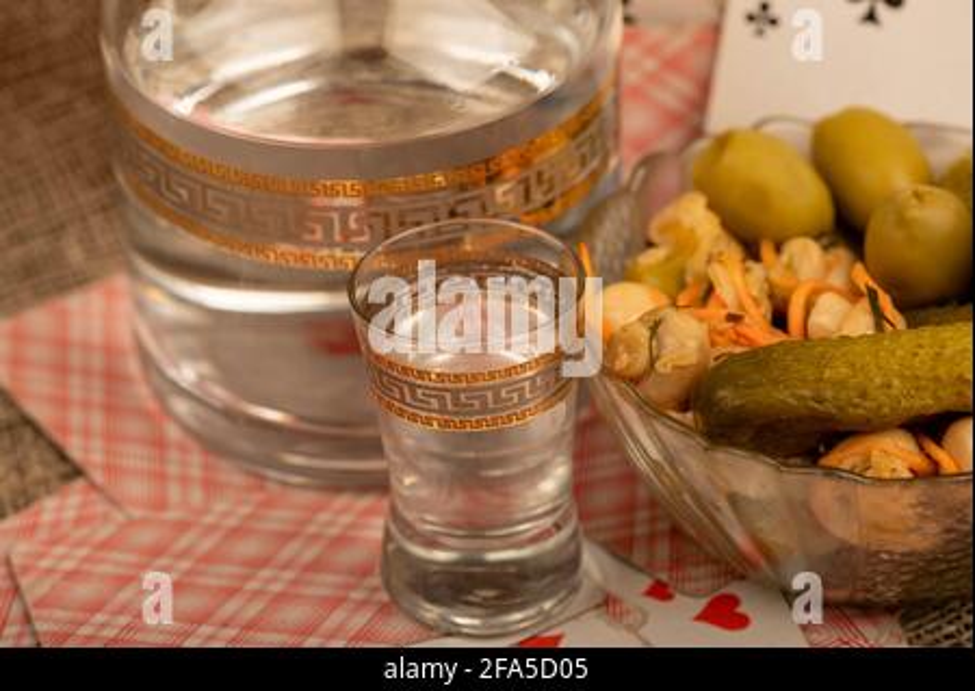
How far from the camera would you say the playing card at column 700, row 614 is?
[a] 60 cm
[b] 90 cm
[c] 135 cm
a
I'd like to know the distance between the shot glass base at column 482, row 581 and the playing card at column 700, row 614.
[a] 11 cm
[b] 5 cm
b
Distance between the spot at pixel column 297, row 245 and the spot at pixel column 120, row 364 please
[a] 15 cm
[b] 10 cm
[c] 38 cm
[d] 24 cm
b
Distance of the shot glass base from the lens?
[a] 99 cm
[b] 60 cm
[c] 163 cm
b
Could you estimate how far the spot at pixel column 120, row 364 is from the camera?
[a] 70 cm
[b] 237 cm
[c] 129 cm
a
